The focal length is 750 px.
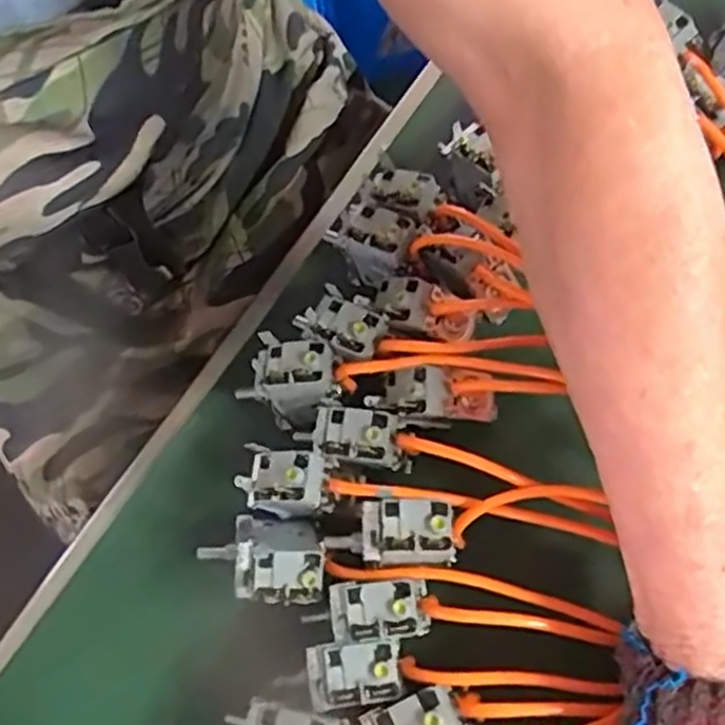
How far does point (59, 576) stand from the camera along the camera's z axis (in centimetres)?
38.2

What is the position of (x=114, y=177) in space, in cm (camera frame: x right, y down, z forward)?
(-11.9, -8.9, 36.0)

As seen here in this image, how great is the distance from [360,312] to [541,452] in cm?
12.0

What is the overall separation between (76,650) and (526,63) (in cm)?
32.9

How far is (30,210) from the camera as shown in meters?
0.336

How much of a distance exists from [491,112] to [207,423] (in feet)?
0.712

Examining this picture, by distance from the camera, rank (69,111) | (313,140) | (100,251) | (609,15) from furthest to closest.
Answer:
(313,140) → (100,251) → (69,111) → (609,15)

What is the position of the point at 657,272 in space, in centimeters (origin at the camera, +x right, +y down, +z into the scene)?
(9.5, -2.9, 24.3)

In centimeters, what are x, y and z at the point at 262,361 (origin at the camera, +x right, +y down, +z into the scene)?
(-4.7, 0.0, 35.5)

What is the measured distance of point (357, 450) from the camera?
0.333m

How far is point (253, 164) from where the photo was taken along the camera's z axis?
0.499 metres

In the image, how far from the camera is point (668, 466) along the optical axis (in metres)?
0.256

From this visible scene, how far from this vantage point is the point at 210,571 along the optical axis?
36.9cm

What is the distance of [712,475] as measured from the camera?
257 mm

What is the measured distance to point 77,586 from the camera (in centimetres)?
38.0

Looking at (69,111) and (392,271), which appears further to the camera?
(392,271)

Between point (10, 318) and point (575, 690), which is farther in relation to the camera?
point (10, 318)

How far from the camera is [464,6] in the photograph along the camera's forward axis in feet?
0.787

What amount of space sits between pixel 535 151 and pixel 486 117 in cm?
2.9

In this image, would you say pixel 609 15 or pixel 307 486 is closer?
pixel 609 15

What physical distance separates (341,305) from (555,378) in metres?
0.107

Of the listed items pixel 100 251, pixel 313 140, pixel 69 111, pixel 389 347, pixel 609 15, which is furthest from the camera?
pixel 313 140
